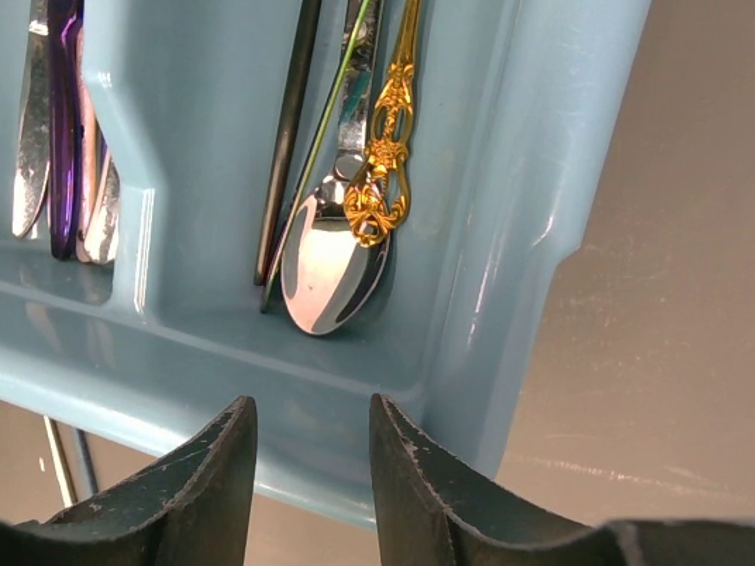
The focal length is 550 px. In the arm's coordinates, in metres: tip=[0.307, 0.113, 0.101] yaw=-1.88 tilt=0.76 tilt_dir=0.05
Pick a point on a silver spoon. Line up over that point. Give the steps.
Silver spoon: at (331, 275)
Spot straight below the gripper: (362, 365)
Offset right in the picture ~ -0.016 m
Offset up in the picture ~ 0.031 m
Picture right, in the arm's axes = (cos(yaw), sin(yaw)) = (cos(-1.88), sin(-1.88)) = (-0.304, -0.953)
Picture up, in the arm's axes = (-sin(yaw), cos(yaw)) = (0.953, -0.304)
Move = offset right * picture right + offset up * picture up = -0.016 * (-0.304, -0.953) + 0.031 * (0.953, -0.304) = (0.034, 0.006) m
New position = tip + move = (0.307, 0.113) + (0.034, 0.006) = (0.341, 0.119) m
Distance to move = sqrt(0.034**2 + 0.006**2) = 0.035 m
Lined up to begin with (within 0.02 m)? 0.035 >= 0.02, so no
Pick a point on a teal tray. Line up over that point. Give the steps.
Teal tray: at (131, 352)
Spot straight below the gripper: (362, 365)
Offset right in the picture ~ -0.076 m
Offset up in the picture ~ 0.005 m
Picture right, in the arm's axes = (cos(yaw), sin(yaw)) = (cos(-1.88), sin(-1.88)) = (-0.304, -0.953)
Picture up, in the arm's axes = (-sin(yaw), cos(yaw)) = (0.953, -0.304)
Move = offset right * picture right + offset up * picture up = -0.076 * (-0.304, -0.953) + 0.005 * (0.953, -0.304) = (0.028, 0.071) m
New position = tip + move = (0.307, 0.113) + (0.028, 0.071) = (0.335, 0.184) m
Distance to move = sqrt(0.028**2 + 0.071**2) = 0.076 m
Lined up to begin with (within 0.02 m)? 0.076 >= 0.02, so no
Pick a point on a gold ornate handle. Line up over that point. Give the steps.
Gold ornate handle: at (372, 218)
Spot straight below the gripper: (362, 365)
Offset right in the picture ~ -0.002 m
Offset up in the picture ~ 0.052 m
Picture right, in the arm's axes = (cos(yaw), sin(yaw)) = (cos(-1.88), sin(-1.88)) = (-0.304, -0.953)
Picture up, in the arm's axes = (-sin(yaw), cos(yaw)) = (0.953, -0.304)
Move = offset right * picture right + offset up * picture up = -0.002 * (-0.304, -0.953) + 0.052 * (0.953, -0.304) = (0.050, -0.014) m
New position = tip + move = (0.307, 0.113) + (0.050, -0.014) = (0.357, 0.099) m
Distance to move = sqrt(0.050**2 + (-0.014)**2) = 0.052 m
Lined up to begin with (within 0.02 m)? 0.052 >= 0.02, so no
